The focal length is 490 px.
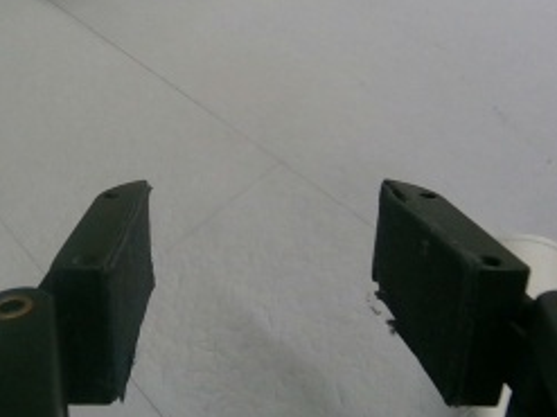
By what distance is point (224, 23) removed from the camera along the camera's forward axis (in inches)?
9.60

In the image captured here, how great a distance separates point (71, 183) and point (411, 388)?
0.13m

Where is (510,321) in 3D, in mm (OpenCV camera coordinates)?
(33, 16, 76)

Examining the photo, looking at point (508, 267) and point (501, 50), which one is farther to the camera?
point (501, 50)

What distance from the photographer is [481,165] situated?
0.20 meters

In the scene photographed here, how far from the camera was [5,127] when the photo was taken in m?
0.19

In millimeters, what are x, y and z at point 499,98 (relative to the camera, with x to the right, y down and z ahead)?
(94, -48, 222)

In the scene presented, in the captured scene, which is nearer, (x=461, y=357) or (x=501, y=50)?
(x=461, y=357)

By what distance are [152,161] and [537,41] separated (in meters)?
0.19

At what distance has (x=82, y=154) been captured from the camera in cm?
18.7

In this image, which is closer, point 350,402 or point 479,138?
point 350,402

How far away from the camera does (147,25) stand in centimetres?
24.0

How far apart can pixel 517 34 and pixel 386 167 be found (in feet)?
0.39

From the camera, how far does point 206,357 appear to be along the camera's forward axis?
0.471 ft

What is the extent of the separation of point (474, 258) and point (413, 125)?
14.2 cm

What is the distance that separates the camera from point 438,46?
0.793 feet

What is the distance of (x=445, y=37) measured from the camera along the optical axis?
0.810ft
